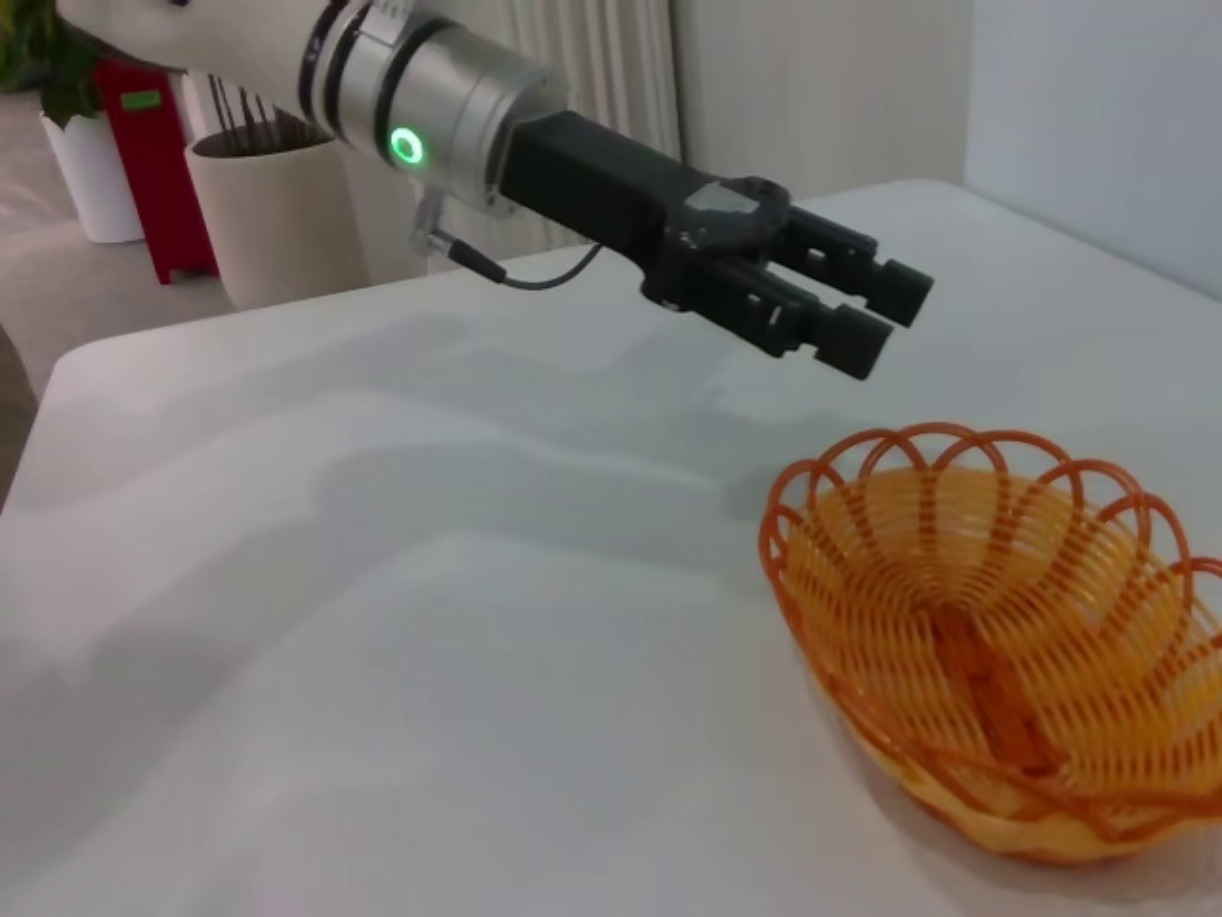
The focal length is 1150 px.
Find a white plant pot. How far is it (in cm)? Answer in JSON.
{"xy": [277, 211], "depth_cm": 211.7}
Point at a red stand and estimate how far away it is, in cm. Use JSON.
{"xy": [138, 94], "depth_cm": 255.1}
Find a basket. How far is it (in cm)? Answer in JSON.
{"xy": [1003, 640], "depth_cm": 37.9}
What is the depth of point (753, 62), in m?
1.698
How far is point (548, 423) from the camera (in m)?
0.564
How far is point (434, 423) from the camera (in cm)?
57.5
